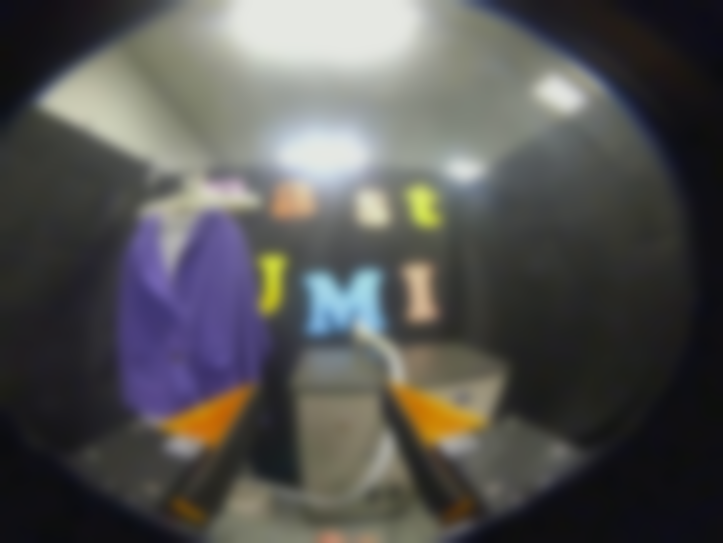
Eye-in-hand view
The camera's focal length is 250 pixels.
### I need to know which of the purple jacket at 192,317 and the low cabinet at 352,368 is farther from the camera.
the low cabinet

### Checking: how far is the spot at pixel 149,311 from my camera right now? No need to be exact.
40 centimetres

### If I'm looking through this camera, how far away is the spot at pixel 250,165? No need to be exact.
106 centimetres

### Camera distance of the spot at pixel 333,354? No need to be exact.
66 centimetres

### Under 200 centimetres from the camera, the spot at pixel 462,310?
yes

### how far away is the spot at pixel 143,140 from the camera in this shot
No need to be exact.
97 centimetres

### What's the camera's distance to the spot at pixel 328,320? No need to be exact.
100 centimetres

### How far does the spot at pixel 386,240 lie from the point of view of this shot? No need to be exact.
116 centimetres

